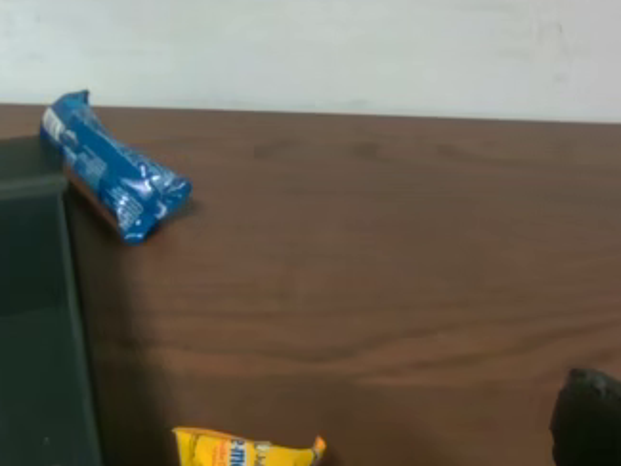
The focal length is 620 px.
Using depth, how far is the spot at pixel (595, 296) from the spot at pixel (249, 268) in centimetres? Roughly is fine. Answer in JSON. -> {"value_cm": 21}
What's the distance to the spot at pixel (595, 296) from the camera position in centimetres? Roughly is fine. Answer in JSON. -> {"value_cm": 40}
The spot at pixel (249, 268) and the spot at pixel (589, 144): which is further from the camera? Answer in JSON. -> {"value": "spot at pixel (589, 144)"}
